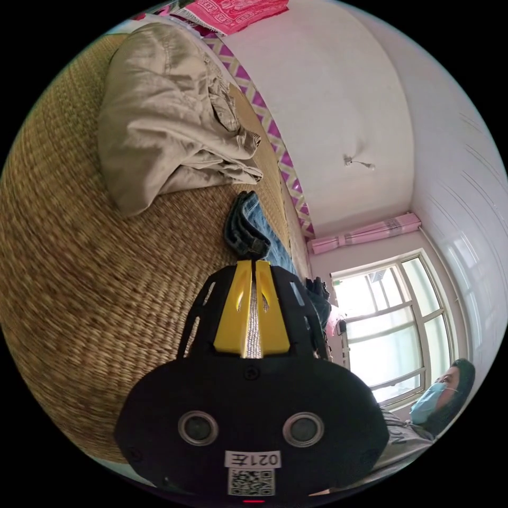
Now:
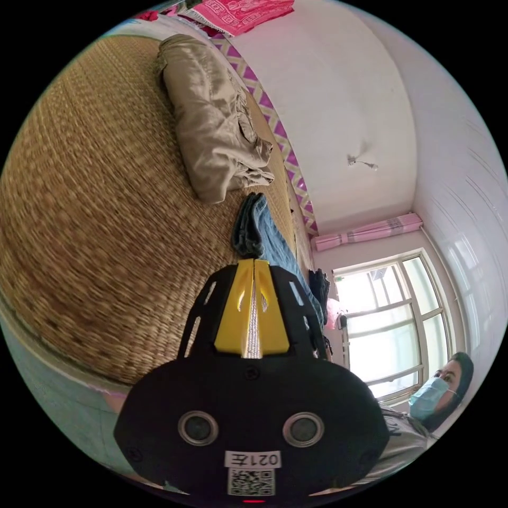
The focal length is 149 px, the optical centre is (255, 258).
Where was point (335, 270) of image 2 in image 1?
[333, 273]
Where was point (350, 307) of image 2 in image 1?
[349, 311]
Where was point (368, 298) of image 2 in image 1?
[367, 301]
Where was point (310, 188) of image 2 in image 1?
[305, 189]
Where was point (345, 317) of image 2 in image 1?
[345, 322]
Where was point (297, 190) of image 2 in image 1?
[292, 192]
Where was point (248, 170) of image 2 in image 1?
[223, 162]
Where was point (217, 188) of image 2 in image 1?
[140, 186]
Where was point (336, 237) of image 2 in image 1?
[333, 240]
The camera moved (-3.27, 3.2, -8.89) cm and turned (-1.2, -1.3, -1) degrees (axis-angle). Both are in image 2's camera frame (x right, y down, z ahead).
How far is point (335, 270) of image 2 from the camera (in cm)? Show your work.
Same point in image 1: (333, 273)
Lens distortion: too large to triangulate
Estimated depth ≈ 250.8 cm
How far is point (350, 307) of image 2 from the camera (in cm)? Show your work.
Same point in image 1: (349, 311)
Lens distortion: too large to triangulate
Estimated depth ≈ 216.7 cm
